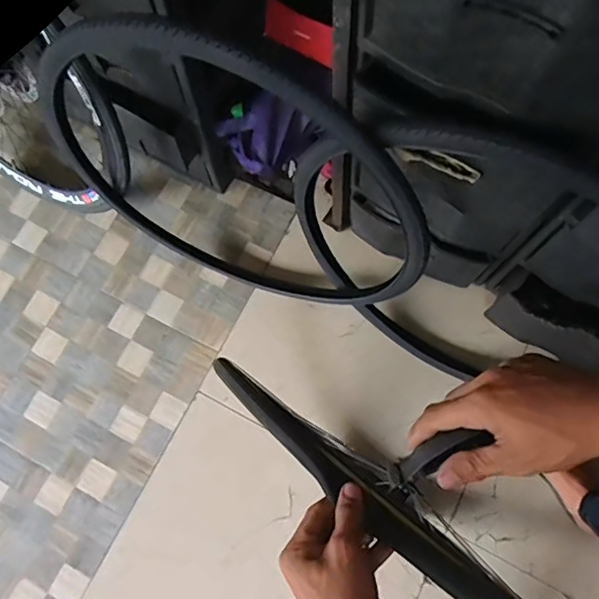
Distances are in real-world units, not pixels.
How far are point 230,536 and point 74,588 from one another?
1.122 feet

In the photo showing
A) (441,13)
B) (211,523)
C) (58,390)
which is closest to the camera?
(441,13)

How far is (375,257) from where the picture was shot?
3.837ft

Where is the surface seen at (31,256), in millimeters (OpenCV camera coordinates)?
(-652, -105, 1258)

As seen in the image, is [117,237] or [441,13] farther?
[117,237]

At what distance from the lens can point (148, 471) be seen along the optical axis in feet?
3.676

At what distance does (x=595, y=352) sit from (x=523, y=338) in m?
0.166

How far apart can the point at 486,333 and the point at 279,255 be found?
50.4cm

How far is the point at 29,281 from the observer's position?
1.242m

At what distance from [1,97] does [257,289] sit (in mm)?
642

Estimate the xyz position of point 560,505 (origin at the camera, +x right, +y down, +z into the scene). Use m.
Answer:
(0.516, 0.407, 1.022)

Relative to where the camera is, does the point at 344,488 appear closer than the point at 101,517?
Yes

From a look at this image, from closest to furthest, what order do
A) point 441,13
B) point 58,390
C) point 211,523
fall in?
point 441,13
point 211,523
point 58,390

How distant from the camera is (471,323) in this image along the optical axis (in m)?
1.156

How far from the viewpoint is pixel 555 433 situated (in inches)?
14.11

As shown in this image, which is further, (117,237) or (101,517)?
(117,237)

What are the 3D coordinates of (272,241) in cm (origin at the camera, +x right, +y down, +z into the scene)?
(-6.5, -13.8, 123.7)

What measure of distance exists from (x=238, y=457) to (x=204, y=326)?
30.2 centimetres

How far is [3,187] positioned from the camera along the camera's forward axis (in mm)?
1300

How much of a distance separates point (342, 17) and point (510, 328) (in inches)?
29.27

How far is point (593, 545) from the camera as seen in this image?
100.6 centimetres

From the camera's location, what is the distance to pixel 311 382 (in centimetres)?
113.6

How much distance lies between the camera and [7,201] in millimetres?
1295
